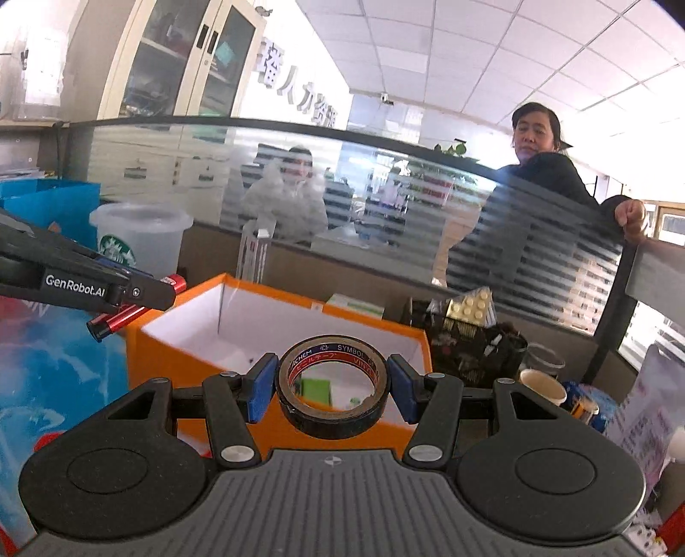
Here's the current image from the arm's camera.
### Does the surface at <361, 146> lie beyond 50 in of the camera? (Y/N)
N

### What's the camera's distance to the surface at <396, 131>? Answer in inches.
176.3 in

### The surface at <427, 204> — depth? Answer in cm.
50.0 cm

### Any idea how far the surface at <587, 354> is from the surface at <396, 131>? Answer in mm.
4756 mm

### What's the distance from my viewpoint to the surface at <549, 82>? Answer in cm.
207.4 cm

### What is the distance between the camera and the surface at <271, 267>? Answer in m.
0.590 m

